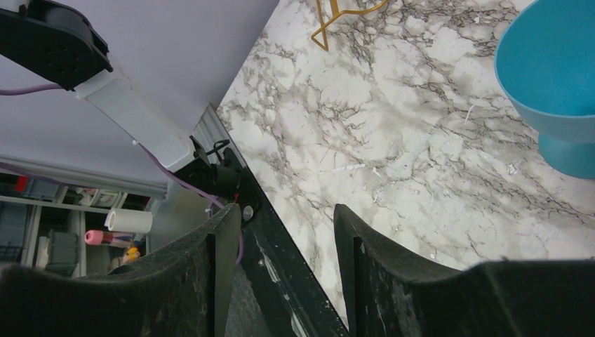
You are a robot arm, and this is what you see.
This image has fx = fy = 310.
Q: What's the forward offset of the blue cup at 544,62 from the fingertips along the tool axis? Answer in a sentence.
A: Along the gripper's pointing direction, the blue cup at 544,62 lies ahead of the fingertips by 0.109m.
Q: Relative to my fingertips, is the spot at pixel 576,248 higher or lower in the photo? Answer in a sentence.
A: The spot at pixel 576,248 is lower in the photo.
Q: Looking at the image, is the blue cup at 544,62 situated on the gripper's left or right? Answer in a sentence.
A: To line up with the blue cup at 544,62, the gripper must shift right.
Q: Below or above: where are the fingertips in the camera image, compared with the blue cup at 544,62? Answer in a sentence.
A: The fingertips appear below the blue cup at 544,62 in the camera image.
